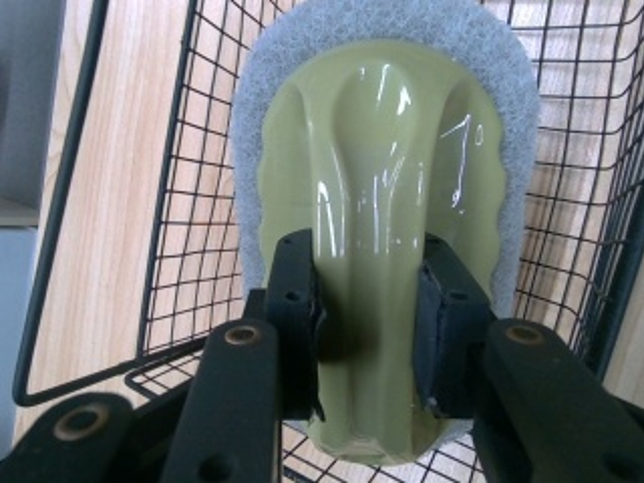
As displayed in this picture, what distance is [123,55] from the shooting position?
28.5cm

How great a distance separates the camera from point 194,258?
261 mm

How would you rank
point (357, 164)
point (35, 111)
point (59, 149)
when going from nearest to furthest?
point (357, 164)
point (59, 149)
point (35, 111)

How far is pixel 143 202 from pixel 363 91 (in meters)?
0.23

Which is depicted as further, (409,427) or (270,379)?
(409,427)

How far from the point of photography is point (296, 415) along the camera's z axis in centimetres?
8.0

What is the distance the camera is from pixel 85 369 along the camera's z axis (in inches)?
12.48

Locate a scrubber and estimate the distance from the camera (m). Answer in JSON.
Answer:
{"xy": [381, 202], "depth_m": 0.085}

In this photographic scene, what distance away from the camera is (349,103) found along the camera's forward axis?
0.09 meters

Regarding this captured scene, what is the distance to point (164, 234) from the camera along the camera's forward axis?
27.0 cm

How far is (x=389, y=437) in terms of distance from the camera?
0.292 ft

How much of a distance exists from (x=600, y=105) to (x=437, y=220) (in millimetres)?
111

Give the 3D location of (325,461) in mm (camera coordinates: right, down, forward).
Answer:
(1, 114, 226)

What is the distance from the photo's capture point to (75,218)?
31.5cm

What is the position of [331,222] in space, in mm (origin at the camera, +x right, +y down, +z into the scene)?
(2, -4, 87)

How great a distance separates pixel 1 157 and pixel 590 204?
1.79 metres

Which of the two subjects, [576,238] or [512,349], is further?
[576,238]

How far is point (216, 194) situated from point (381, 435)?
0.617 ft
